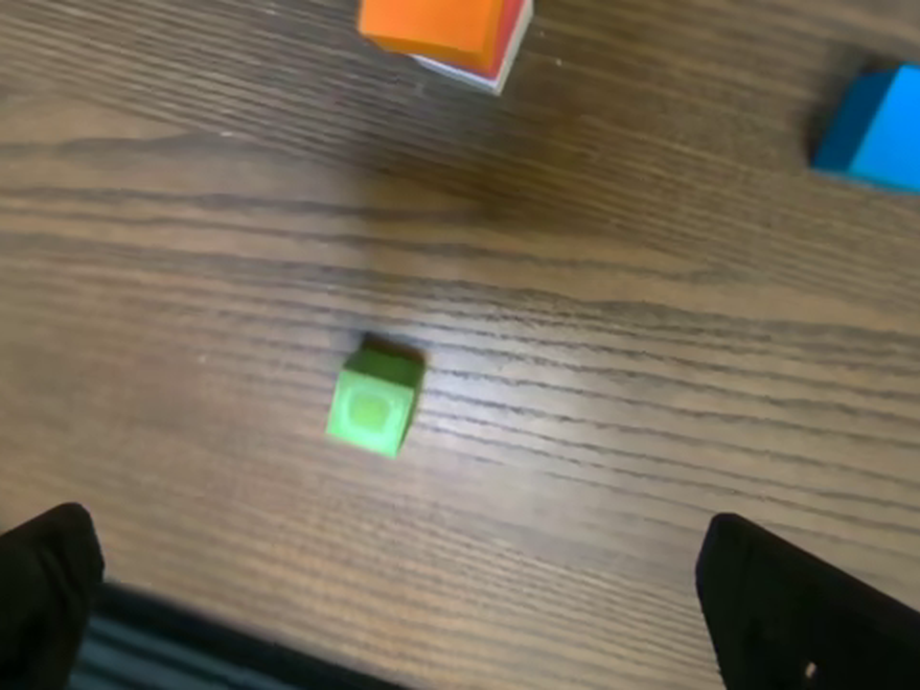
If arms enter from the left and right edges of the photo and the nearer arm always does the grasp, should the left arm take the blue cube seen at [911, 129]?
no

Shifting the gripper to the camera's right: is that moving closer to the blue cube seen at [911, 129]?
yes

